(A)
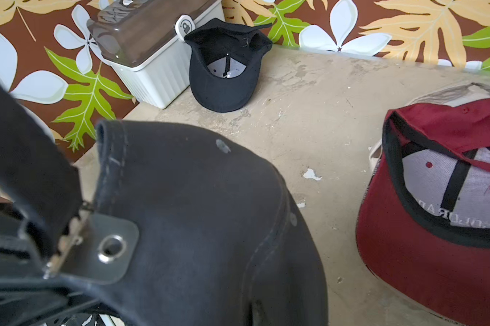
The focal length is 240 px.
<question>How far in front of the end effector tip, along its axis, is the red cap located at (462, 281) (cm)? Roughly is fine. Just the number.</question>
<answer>12</answer>
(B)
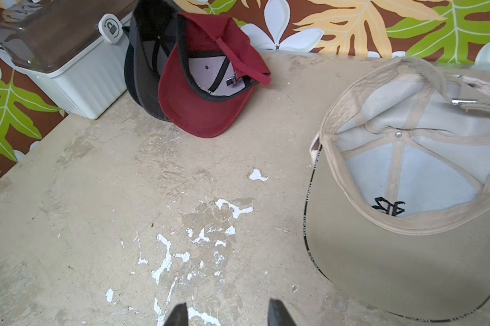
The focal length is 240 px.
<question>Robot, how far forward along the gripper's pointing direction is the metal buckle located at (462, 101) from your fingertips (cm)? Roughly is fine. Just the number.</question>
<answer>22</answer>
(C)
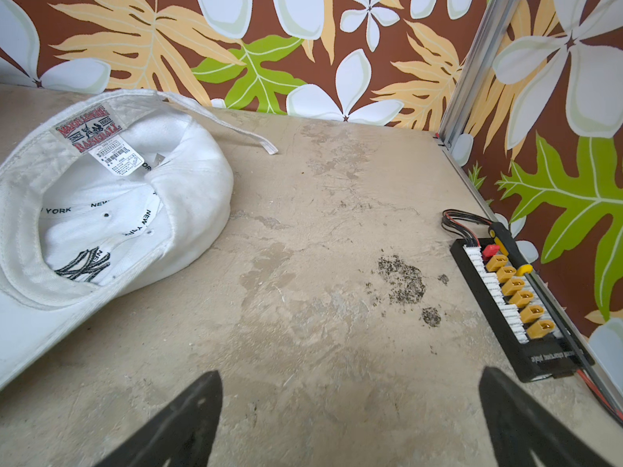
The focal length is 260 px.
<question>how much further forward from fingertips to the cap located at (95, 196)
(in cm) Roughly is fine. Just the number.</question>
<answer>19</answer>
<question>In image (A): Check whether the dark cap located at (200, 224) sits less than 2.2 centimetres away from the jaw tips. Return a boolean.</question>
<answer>false</answer>
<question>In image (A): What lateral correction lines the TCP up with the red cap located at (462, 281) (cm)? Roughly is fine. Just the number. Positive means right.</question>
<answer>24</answer>
